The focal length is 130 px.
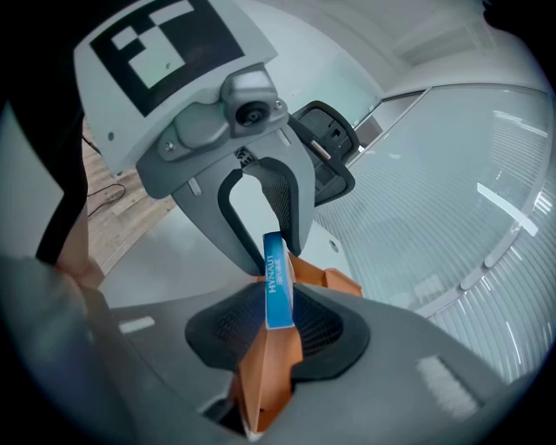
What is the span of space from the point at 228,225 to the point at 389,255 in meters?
0.609

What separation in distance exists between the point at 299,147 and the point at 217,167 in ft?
0.219

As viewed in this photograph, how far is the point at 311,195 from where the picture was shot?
11.2 centimetres

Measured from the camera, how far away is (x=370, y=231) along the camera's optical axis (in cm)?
57.1

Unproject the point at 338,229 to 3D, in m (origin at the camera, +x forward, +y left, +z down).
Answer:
(0.755, -0.360, 0.054)

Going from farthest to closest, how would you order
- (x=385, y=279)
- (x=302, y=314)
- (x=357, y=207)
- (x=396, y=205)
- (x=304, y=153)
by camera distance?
1. (x=357, y=207)
2. (x=396, y=205)
3. (x=385, y=279)
4. (x=304, y=153)
5. (x=302, y=314)

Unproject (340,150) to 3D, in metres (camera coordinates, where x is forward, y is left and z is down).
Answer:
(0.493, -0.266, -0.301)

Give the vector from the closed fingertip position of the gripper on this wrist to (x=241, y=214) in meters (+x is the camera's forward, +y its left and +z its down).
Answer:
(0.204, 0.083, -0.069)

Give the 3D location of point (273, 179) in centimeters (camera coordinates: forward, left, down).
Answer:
(11.8, 0.5, -3.9)

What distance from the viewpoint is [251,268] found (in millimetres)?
113

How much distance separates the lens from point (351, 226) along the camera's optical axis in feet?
2.250

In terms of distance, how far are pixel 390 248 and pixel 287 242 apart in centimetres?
57.1

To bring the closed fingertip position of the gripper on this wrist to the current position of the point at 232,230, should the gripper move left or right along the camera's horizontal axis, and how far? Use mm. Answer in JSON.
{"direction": "left", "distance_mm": 30}

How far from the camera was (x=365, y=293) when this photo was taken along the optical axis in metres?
0.427

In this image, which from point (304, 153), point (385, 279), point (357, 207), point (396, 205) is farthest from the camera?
point (357, 207)

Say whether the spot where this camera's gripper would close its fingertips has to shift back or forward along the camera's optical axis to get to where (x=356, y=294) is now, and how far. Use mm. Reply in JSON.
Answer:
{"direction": "forward", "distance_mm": 147}

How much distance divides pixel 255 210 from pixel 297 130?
0.332 meters

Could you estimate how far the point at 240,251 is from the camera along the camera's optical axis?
4.16 inches

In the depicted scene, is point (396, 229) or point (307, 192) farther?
point (396, 229)

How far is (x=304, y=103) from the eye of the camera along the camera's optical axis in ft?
4.536

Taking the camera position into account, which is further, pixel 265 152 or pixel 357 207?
pixel 357 207

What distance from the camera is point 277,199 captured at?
125 millimetres

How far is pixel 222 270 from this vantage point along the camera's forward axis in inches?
7.49

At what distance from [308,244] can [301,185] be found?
34.2 cm

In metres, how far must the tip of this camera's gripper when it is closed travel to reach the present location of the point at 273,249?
0.029

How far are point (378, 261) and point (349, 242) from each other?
0.195 meters

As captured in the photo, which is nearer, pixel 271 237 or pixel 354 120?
pixel 271 237
